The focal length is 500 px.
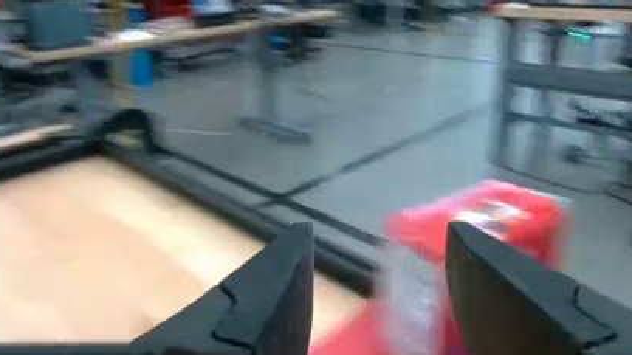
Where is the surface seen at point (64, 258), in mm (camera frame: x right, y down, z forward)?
(-217, 69, 440)

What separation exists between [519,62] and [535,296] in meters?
2.651

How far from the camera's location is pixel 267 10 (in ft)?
9.563

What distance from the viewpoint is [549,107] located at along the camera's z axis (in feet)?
9.139

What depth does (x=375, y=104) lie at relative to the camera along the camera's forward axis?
3.766m

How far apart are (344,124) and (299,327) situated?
3.330m

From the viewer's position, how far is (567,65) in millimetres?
2565

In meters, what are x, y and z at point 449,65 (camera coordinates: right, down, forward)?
(1.282, -1.065, 4.695)

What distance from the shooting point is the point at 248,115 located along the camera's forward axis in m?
3.584

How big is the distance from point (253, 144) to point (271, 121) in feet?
0.834

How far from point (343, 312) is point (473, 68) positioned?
4574mm

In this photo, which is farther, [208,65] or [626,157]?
[208,65]

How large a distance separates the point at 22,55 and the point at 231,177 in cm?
110.9

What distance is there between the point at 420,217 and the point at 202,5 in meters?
2.735

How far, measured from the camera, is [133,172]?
0.614 meters

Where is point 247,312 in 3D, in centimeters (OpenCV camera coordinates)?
(-0.9, 1.8, 6.7)

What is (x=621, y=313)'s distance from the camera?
0.213ft

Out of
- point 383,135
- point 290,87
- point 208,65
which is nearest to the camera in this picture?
point 383,135

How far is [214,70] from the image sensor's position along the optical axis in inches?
202.71

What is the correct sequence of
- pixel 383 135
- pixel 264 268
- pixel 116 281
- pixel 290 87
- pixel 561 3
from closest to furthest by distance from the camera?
pixel 264 268
pixel 116 281
pixel 561 3
pixel 383 135
pixel 290 87

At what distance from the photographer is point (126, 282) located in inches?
15.90

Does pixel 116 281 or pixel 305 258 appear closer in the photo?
pixel 305 258

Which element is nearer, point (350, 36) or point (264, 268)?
point (264, 268)
